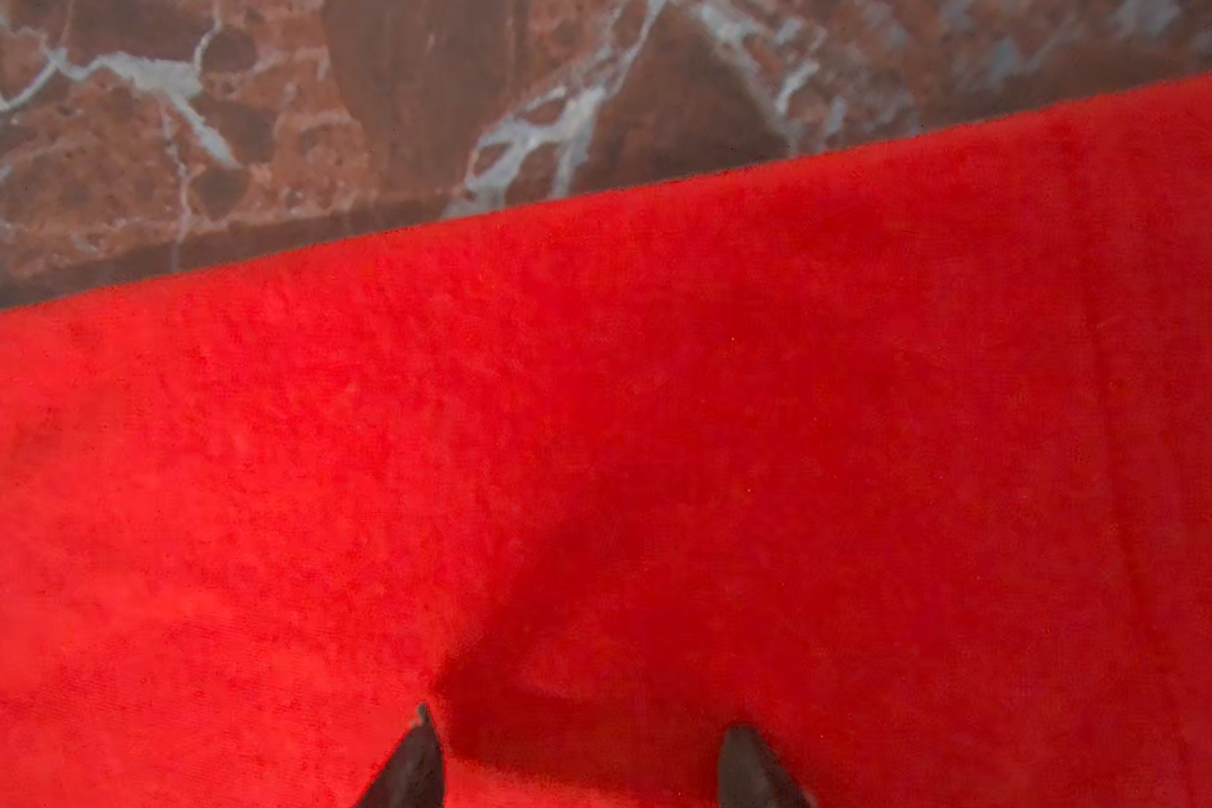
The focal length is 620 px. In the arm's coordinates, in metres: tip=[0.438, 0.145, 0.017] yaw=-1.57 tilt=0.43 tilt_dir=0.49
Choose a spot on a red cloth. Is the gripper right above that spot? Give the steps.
Red cloth: at (937, 453)
Spot straight below the gripper: (573, 742)
Offset right in the image ≈ 0.050 m
Offset up in the image ≈ 0.045 m
Image right, in the arm's axes = (cos(yaw), sin(yaw)) = (cos(-1.57), sin(-1.57)) = (0.001, -1.000)
Image up, in the arm's axes = (-sin(yaw), cos(yaw)) = (1.000, 0.001)
Move = offset right · image right + offset up · image up = 0.050 · (0.001, -1.000) + 0.045 · (1.000, 0.001) = (0.045, -0.050) m
New position = tip + move = (0.438, 0.145) + (0.045, -0.050) = (0.483, 0.095) m
Length of the move = √(0.045² + (-0.050)²) = 0.067 m
Lined up (within 0.02 m)? 0.067 ≥ 0.02, so no
